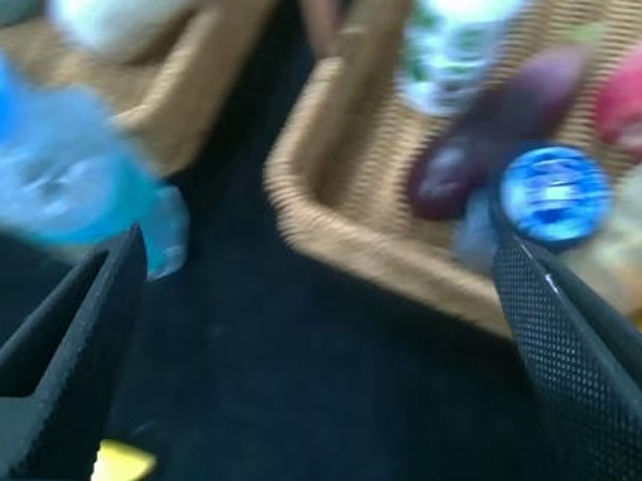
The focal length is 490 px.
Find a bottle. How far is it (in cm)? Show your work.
Pixel: (57, 185)
Edge pixels: (5, 231), (75, 89)
Size in the image = √((75 − 5)² + (231 − 89)²) = 158 px
Real size ≈ 6.5 cm
Depth = focal length × real size ÷ size in the image = 490 × 6.5 ÷ 158 = 20.2 cm
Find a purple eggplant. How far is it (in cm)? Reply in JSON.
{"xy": [518, 113], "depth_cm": 25.7}
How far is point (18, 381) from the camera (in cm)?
8.5
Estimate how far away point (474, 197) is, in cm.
25.6
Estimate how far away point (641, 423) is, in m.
0.073
